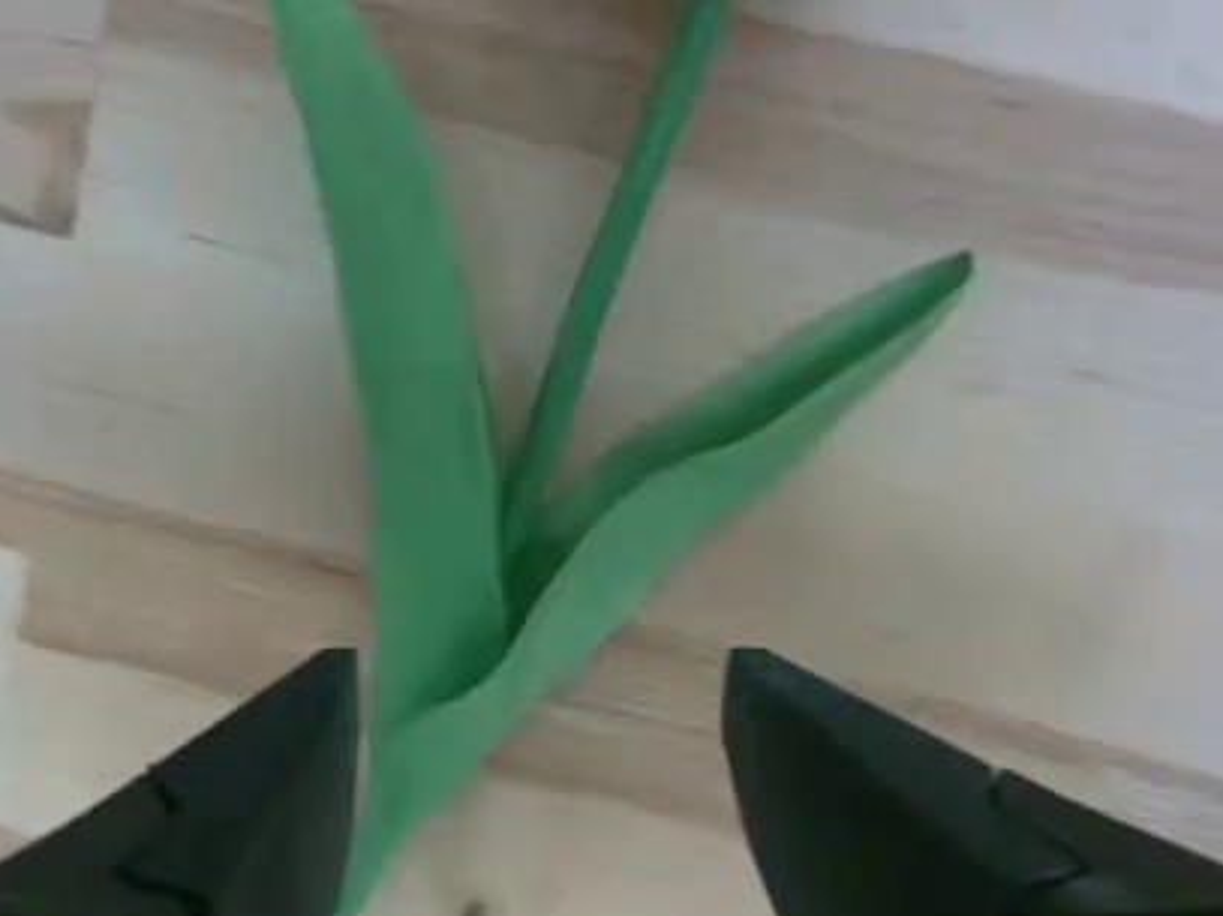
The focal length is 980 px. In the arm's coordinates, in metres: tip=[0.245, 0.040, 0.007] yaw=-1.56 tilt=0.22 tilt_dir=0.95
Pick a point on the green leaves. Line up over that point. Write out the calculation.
Green leaves: at (479, 515)
Going straight down, the gripper lands at: (580, 640)
Error right in the picture ≈ -0.014 m
Error up in the picture ≈ 0.016 m
Picture right, in the arm's axes = (cos(yaw), sin(yaw)) = (cos(-1.56), sin(-1.56)) = (0.011, -1.000)
Picture up, in the arm's axes = (-sin(yaw), cos(yaw)) = (1.000, 0.011)
Move = error right × picture right + error up × picture up = -0.014 × (0.011, -1.000) + 0.016 × (1.000, 0.011) = (0.016, 0.014) m
Goal = tip + move = (0.245, 0.040) + (0.016, 0.014) = (0.261, 0.054) m
Length of the move = √(0.016² + 0.014²) = 0.021 m
Lined up before moving (within 0.02 m)? 0.021 ≥ 0.02, so no
